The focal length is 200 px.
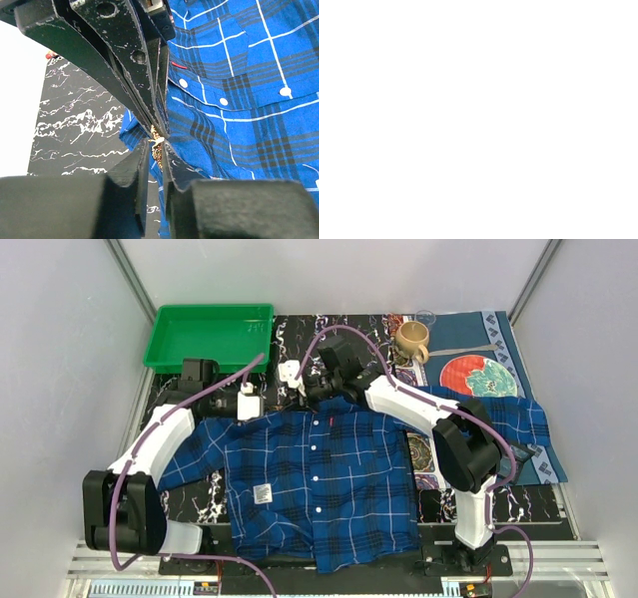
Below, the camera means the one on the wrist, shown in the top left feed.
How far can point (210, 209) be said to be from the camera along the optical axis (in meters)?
0.03

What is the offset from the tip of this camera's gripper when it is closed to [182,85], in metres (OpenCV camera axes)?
(0.031, -0.066, 0.106)

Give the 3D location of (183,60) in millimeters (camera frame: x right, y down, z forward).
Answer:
(39, -105, 333)

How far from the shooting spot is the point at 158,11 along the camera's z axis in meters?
0.12

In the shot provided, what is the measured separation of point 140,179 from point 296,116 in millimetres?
253

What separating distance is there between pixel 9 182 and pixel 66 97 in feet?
1.71

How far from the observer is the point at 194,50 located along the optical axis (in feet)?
1.15

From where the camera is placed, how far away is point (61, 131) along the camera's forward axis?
1.563 ft

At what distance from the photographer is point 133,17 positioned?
8.5 cm

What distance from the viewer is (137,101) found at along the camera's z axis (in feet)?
0.46

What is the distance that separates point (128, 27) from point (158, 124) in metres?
0.08

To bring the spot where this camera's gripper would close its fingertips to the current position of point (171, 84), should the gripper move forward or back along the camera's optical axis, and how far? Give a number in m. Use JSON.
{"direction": "forward", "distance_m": 0.093}

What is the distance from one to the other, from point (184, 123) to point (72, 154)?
0.32m

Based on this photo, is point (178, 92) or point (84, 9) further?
point (178, 92)

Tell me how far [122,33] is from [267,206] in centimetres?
9.0

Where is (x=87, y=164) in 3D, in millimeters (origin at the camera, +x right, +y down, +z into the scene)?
(-153, 91, 410)

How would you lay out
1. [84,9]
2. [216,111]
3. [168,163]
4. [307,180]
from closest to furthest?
1. [84,9]
2. [168,163]
3. [307,180]
4. [216,111]

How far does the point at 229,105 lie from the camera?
0.30m

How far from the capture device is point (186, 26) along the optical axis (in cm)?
37.1

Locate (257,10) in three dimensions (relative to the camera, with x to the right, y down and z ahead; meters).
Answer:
(0.160, -0.183, 0.317)

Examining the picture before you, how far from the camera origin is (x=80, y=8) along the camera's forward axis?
77mm

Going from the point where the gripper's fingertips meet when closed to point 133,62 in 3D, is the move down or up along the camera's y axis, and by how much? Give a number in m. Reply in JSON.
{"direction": "up", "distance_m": 0.053}

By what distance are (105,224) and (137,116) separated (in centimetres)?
10.6

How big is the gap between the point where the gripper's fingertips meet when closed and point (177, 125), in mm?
72

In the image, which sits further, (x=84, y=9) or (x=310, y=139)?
(x=310, y=139)

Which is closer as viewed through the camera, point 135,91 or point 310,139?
point 135,91

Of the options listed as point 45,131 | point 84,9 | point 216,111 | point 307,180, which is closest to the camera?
point 84,9
